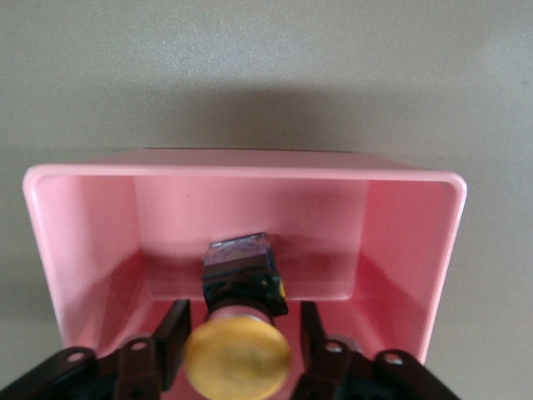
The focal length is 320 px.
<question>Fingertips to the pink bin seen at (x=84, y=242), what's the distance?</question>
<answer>8.4 cm.</answer>
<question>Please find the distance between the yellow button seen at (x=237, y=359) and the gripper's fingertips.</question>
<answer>4.9 cm.</answer>
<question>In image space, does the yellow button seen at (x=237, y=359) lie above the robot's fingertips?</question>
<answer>No.</answer>
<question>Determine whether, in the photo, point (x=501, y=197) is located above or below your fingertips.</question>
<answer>Above.</answer>
